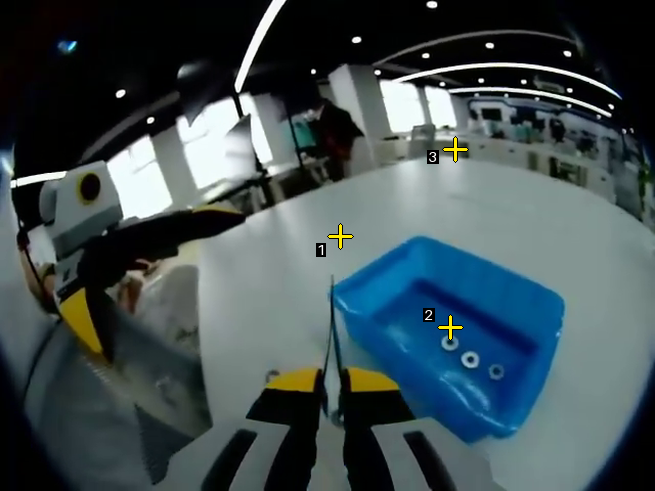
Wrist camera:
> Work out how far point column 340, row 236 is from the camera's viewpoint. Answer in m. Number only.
0.384
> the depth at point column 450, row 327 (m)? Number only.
0.170
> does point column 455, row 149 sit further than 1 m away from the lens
Yes
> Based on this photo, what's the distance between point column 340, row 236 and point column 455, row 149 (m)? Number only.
2.956
